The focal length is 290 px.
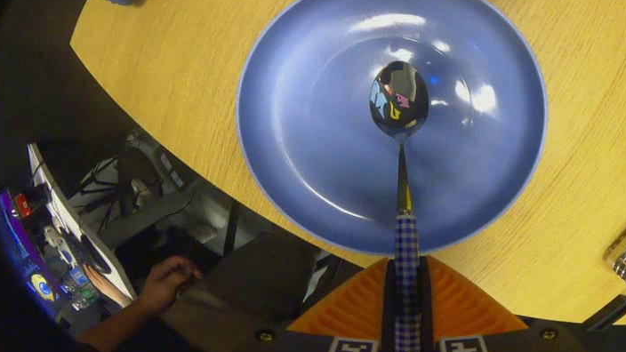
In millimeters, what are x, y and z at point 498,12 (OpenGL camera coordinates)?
(101, 111, -119)

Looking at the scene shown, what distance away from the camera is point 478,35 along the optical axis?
0.461 ft

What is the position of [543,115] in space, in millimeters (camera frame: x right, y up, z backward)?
(136, 41, -130)

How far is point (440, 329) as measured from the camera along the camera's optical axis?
0.078 metres

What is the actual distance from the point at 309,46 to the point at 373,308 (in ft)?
0.585

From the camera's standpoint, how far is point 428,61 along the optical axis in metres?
0.165

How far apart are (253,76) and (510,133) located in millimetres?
179

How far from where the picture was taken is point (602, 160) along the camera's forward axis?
144 mm

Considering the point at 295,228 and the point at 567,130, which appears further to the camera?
the point at 295,228

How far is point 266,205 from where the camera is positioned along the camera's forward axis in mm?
254

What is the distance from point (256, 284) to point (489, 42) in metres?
0.430

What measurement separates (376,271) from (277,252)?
40.8 cm

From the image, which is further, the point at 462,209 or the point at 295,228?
the point at 295,228

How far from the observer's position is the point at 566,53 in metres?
0.129

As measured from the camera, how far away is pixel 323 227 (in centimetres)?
21.1

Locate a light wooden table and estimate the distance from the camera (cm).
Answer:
(563, 83), 13.9 cm

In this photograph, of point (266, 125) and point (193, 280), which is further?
point (193, 280)

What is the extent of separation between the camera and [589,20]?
0.360 feet

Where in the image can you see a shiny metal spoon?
[401,109]
